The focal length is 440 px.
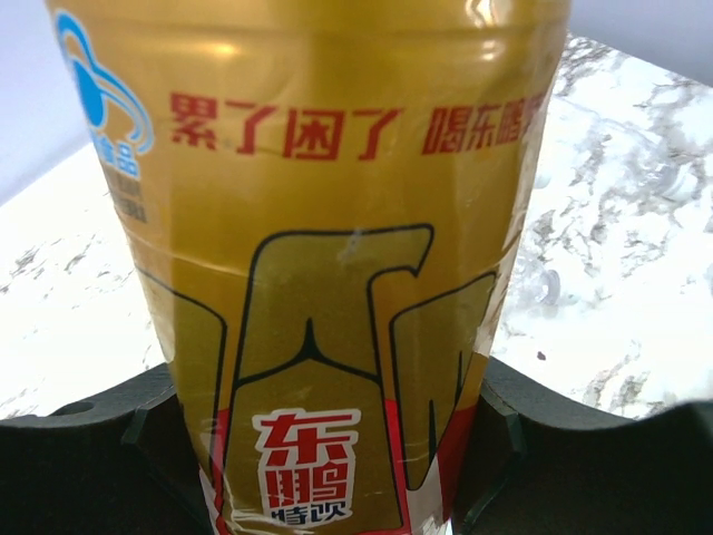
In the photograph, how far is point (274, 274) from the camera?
59 millimetres

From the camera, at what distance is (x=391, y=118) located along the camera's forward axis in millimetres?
52

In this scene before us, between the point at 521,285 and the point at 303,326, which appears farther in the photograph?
the point at 521,285

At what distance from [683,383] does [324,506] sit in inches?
17.13

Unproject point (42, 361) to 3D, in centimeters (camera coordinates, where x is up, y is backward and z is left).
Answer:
(-8.6, -41.7, 30.7)

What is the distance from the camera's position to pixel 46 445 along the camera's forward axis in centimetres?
3.3

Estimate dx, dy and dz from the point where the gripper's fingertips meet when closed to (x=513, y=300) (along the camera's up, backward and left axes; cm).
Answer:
(-0.8, -28.2, -15.8)

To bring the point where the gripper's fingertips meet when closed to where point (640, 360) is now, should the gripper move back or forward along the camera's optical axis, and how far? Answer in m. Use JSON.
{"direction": "forward", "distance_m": 0.251}

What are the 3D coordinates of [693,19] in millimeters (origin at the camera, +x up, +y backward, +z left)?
(329, -562, -433)

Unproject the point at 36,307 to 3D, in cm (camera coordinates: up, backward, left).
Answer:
(-3.5, -44.4, 33.3)

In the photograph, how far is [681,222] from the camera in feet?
1.529

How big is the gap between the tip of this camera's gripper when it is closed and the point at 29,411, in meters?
0.400

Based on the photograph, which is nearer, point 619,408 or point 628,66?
point 619,408

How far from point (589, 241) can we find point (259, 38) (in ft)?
1.588

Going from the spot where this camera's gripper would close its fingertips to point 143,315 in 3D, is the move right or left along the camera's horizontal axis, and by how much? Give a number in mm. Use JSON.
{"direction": "left", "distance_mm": 211}

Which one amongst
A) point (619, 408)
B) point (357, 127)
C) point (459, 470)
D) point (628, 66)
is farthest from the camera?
point (628, 66)

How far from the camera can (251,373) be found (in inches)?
2.61

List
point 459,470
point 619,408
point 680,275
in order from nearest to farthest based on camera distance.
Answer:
point 459,470 < point 619,408 < point 680,275

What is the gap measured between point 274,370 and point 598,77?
0.662 meters

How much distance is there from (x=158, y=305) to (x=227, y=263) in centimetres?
1.6

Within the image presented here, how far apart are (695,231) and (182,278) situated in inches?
21.84

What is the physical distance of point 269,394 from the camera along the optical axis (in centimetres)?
6.8

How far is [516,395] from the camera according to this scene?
87 millimetres

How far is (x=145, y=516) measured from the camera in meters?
0.030

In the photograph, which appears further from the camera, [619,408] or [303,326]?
[619,408]

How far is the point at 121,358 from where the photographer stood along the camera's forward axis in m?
0.416
